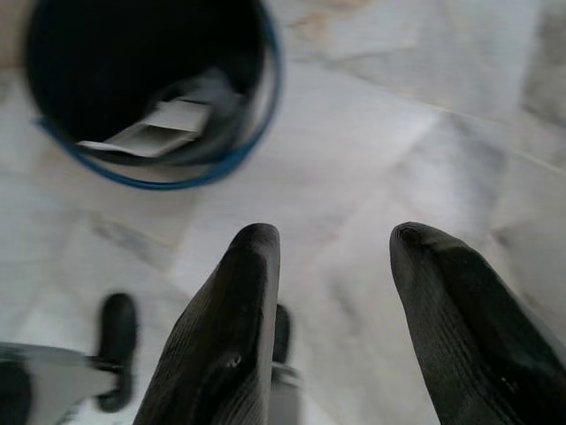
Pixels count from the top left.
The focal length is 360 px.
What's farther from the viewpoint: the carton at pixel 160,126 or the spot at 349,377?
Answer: The spot at 349,377.
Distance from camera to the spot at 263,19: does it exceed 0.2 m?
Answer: Yes.
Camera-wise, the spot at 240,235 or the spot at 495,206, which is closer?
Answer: The spot at 240,235.
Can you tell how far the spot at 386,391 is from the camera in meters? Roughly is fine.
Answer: 0.61 m.
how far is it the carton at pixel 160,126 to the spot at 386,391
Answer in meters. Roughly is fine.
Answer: 0.56 m.
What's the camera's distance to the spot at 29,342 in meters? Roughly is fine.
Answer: 0.62 m.
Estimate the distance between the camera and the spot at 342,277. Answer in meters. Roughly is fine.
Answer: 0.63 m.
